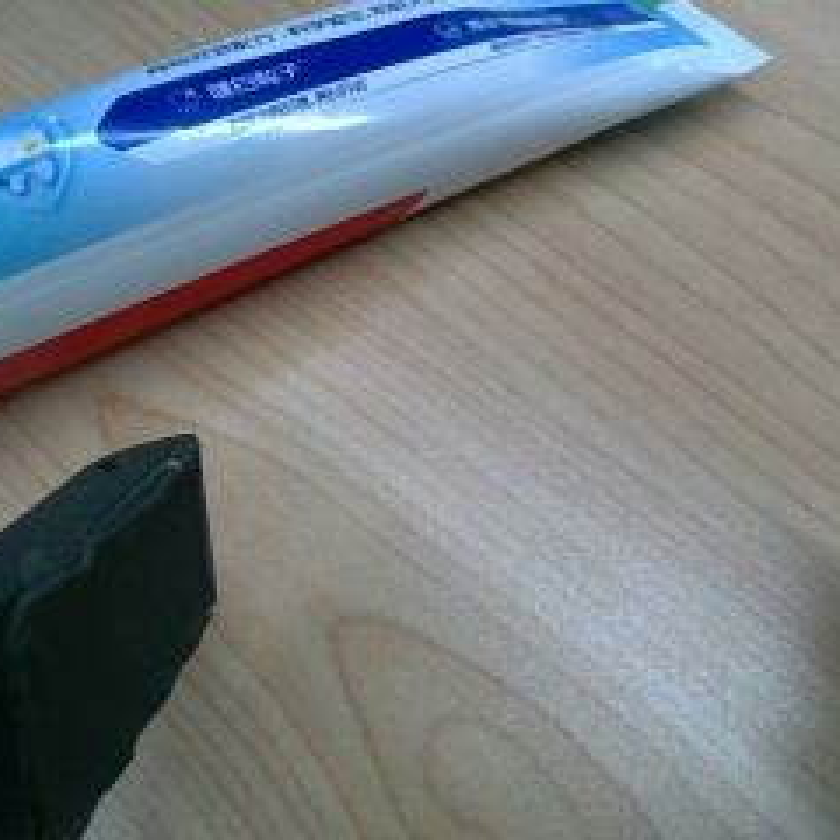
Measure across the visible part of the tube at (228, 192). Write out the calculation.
True span ~ 3.7 cm
Opposite edges: (175, 58), (263, 279)
Span in pixels = sqrt((263 - 175)**2 + (279 - 58)**2) = 238 px
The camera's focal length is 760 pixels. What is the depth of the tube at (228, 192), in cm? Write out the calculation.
Distance from the camera = focal length * true span / span in pixels = 760 * 3.7 / 238 = 11.8 cm
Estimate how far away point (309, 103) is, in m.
0.122
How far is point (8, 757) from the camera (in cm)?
5.5
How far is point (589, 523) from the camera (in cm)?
11.6
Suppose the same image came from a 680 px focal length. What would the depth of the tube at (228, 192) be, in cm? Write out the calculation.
Distance from the camera = focal length * true span / span in pixels = 680 * 3.7 / 238 = 10.6 cm
